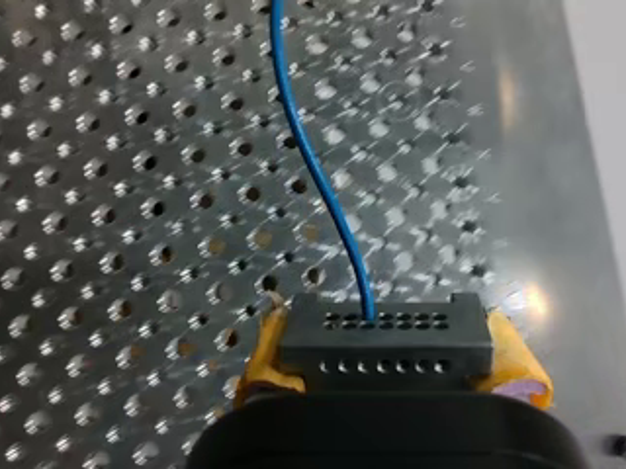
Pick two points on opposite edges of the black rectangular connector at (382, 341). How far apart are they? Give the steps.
Actual size ≈ 3.9 cm
Opposite edges: (282, 341), (490, 341)
Size in pixels = 490 - 282 = 208 px
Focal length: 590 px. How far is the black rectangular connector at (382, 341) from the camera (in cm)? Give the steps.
Depth = focal length · actual size / size in pixels = 590 · 3.9 / 208 = 11.1 cm
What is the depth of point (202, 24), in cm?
25.3
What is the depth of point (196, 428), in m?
0.243
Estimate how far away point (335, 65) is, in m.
0.257
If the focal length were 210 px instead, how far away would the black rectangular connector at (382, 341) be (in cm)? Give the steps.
Depth = focal length · actual size / size in pixels = 210 · 3.9 / 208 = 3.9 cm
